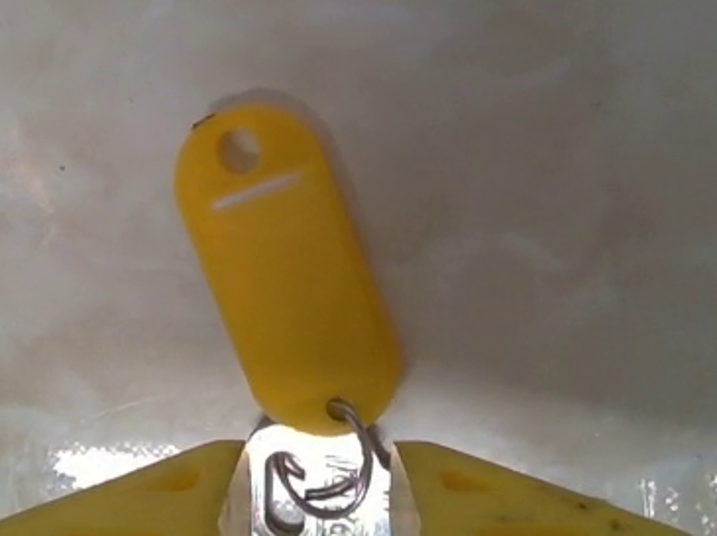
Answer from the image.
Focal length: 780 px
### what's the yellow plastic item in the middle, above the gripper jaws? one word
Tag

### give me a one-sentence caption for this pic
A yellow plastic key tag on a metal ring lies over a pale, marbled surface.

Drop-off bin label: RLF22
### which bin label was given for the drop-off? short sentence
The drop-off bin label is RLF22.

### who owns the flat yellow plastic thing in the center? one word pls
Unknown

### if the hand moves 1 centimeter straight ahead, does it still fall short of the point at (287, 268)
yes

